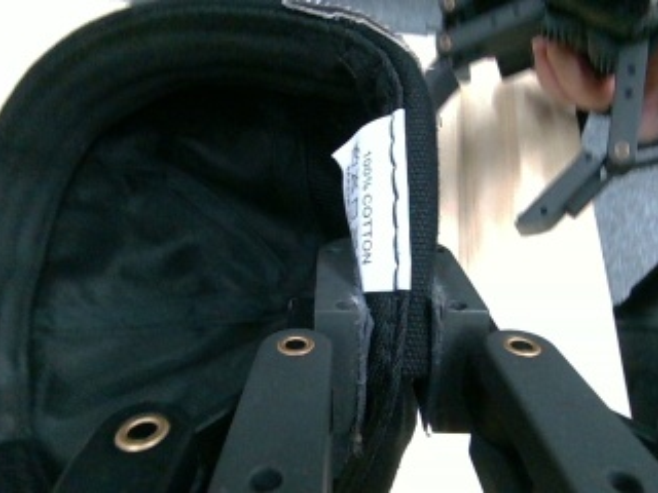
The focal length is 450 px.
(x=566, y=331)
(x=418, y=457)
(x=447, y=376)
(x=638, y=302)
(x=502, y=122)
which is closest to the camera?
(x=447, y=376)

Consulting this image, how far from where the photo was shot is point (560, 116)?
0.939ft

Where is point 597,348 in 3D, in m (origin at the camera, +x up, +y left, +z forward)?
(-0.052, -0.138, 0.225)

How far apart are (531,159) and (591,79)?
75 millimetres

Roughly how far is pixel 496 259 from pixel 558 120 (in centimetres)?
11.4

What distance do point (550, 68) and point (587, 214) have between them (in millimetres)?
90

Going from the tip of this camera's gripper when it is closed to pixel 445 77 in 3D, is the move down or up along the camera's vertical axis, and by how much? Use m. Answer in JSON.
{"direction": "up", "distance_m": 0.091}

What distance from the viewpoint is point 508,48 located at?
20.7 centimetres

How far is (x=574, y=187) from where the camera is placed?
0.565ft

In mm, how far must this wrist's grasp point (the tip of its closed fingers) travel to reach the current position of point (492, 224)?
161

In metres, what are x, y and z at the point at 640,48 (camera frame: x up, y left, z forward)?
(0.077, -0.120, 0.168)

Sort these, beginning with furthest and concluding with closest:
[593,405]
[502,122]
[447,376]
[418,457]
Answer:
1. [502,122]
2. [418,457]
3. [447,376]
4. [593,405]

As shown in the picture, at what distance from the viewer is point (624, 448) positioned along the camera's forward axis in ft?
0.16

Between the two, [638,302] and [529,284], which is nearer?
[529,284]

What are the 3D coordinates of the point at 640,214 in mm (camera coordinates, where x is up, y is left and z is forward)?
(78, -761, 1061)

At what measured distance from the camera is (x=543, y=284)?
0.24 m

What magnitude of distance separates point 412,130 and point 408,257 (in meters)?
0.03

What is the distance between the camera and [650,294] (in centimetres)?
44.3

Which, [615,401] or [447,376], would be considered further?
[615,401]

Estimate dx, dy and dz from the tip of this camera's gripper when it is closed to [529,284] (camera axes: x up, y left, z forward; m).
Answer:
(-0.013, -0.095, 0.124)

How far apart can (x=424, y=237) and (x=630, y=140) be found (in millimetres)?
127

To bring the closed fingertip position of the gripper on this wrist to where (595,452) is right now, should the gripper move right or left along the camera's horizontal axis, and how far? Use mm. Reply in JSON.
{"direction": "right", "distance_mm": 17}

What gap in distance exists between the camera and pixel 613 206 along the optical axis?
1.07 meters

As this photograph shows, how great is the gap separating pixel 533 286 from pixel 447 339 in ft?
0.59

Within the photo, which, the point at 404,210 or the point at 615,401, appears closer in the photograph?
the point at 404,210

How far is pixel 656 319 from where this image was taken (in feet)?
1.52

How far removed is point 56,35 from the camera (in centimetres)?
29.8
